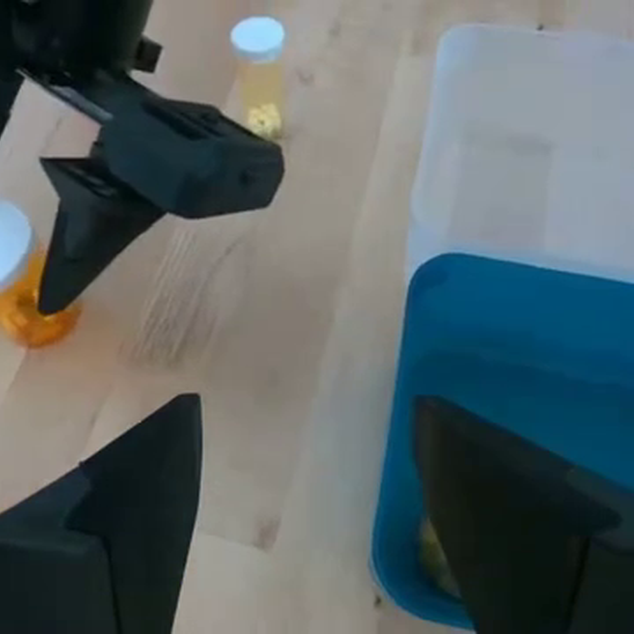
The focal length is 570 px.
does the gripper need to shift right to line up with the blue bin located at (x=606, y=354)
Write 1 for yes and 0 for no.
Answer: 1
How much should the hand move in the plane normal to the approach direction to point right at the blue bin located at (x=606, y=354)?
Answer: Shift 0.140 meters right and 0.042 meters down.
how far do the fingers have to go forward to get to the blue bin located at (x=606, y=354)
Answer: Roughly 0.129 meters ahead of the tips.
